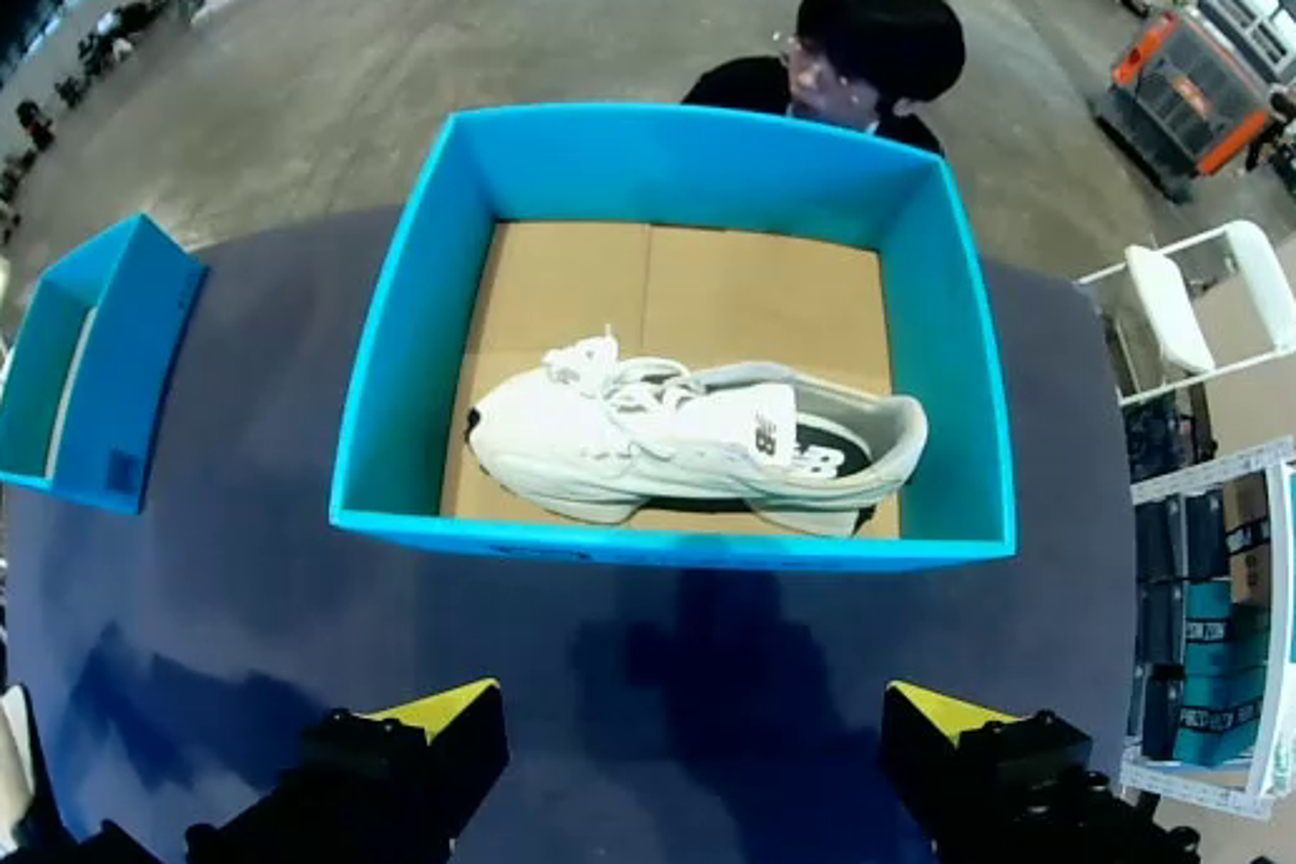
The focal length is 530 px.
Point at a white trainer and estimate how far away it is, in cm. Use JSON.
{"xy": [596, 435], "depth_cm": 29.9}
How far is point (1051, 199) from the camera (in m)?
1.546
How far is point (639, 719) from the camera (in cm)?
35.6
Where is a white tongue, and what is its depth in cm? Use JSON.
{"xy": [752, 415], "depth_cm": 29.2}
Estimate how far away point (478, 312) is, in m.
0.392
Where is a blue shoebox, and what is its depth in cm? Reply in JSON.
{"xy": [656, 164], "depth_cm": 34.7}
